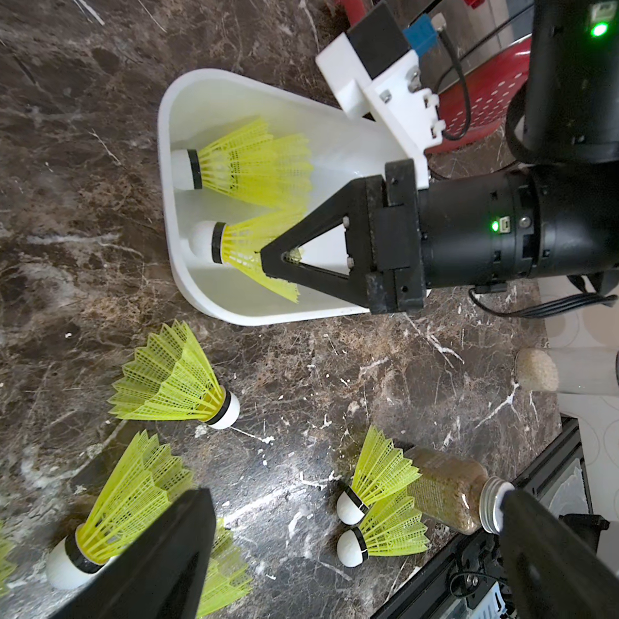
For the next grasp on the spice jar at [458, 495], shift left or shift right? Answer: The answer is right.
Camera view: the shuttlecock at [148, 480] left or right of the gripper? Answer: Confirmed: left.
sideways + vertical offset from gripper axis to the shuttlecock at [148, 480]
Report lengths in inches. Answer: It's 4.5 inches left and 3.1 inches down in the gripper's frame.
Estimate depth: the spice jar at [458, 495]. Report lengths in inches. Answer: Estimated at 12.3 inches.
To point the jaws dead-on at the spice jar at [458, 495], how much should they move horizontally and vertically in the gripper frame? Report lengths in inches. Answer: In the gripper's frame, pointing the fingers straight at the spice jar at [458, 495] calls for a shift of 3.7 inches right and 7.6 inches down.
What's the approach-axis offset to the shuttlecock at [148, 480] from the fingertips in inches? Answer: 2.7 inches ahead.
